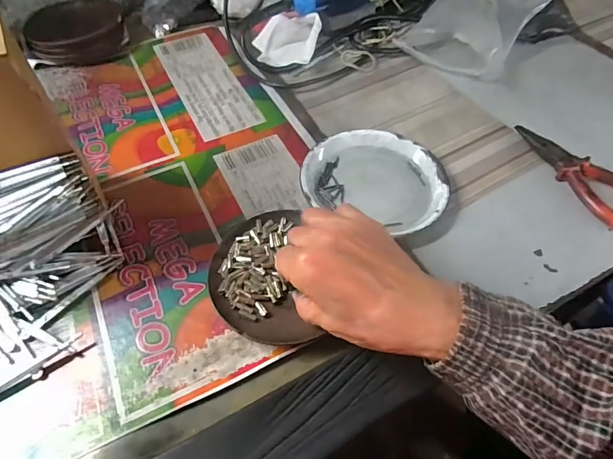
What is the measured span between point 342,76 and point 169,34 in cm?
24.3

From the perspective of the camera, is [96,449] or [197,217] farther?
[197,217]

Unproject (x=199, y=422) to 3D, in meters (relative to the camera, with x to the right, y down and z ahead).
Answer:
(-0.069, 0.126, 0.263)

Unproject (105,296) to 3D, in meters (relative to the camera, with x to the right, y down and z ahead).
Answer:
(-0.159, 0.053, 0.320)

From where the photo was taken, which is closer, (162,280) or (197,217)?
(162,280)

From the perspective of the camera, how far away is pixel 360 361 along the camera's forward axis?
0.277 meters

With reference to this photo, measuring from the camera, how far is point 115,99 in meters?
0.466

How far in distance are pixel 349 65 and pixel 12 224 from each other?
39.4cm

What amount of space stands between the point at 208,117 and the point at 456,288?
0.331 meters

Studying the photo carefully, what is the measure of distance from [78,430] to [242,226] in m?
0.178

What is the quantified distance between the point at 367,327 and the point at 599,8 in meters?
0.727

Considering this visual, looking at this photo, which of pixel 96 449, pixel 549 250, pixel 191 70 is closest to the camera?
pixel 96 449

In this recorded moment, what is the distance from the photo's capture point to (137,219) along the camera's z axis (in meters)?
0.365

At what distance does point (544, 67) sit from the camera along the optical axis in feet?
1.668

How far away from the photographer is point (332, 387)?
0.884 feet

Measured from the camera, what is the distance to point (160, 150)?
416mm

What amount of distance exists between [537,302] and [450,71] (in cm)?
31.4

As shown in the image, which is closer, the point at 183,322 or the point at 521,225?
the point at 183,322

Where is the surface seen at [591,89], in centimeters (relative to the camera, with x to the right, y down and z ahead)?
(34.4, -17.0, 48.3)

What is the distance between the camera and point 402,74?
49.4cm

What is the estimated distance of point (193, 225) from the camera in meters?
0.359

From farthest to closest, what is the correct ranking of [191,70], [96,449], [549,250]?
[191,70] → [549,250] → [96,449]

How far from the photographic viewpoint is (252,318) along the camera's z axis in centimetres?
29.4
